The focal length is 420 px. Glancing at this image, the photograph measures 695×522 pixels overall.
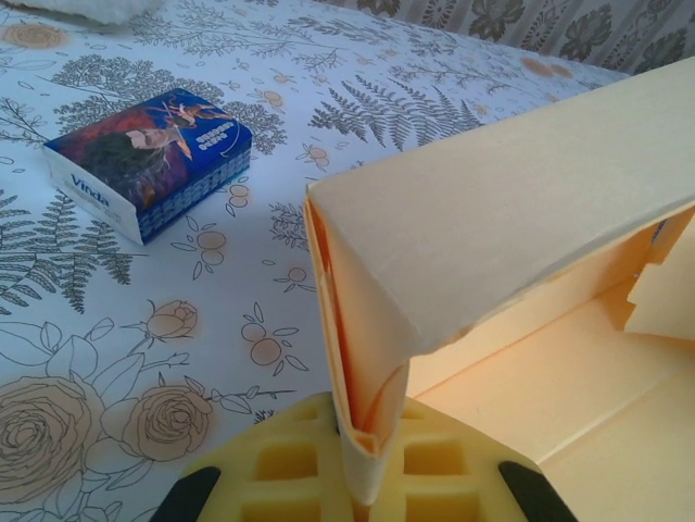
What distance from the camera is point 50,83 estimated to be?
0.230 m

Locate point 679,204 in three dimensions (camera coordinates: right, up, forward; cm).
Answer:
(5.3, 0.9, 6.8)

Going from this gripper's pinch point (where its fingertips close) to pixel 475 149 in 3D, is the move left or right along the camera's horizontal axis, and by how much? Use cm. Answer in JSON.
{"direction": "right", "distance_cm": 2.2}

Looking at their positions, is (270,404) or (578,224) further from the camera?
(270,404)

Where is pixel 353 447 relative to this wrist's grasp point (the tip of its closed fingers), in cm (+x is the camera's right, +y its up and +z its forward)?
(-0.1, 0.8, -3.4)

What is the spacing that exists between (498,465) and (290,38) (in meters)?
0.357

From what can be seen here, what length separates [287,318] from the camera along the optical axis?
18.5cm

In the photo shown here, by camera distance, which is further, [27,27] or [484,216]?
[27,27]

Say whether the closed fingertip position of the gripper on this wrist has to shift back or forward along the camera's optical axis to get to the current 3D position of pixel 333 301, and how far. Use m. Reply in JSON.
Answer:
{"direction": "back", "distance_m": 0.018}

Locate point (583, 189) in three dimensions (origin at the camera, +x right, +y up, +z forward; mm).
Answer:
(39, 12, 71)

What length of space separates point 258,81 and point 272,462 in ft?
0.905

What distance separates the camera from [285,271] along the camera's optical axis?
7.86 inches

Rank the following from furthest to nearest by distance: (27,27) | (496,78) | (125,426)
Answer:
1. (496,78)
2. (27,27)
3. (125,426)

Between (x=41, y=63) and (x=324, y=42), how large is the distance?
0.674 ft

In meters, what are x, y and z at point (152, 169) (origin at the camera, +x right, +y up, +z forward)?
(-0.083, 0.039, 0.176)

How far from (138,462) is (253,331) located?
61 millimetres

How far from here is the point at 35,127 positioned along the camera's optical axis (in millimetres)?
208

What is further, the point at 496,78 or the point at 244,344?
the point at 496,78

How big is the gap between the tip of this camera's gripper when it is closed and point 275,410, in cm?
7.5

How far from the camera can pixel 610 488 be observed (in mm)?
147

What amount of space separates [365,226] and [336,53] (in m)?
0.326

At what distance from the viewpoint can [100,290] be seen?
0.549ft

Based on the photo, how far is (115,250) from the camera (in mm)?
180

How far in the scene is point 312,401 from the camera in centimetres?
8.7

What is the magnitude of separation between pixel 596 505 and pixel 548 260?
5.13 inches

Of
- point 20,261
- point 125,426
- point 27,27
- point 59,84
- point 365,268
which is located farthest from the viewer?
point 27,27

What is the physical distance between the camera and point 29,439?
0.132 metres
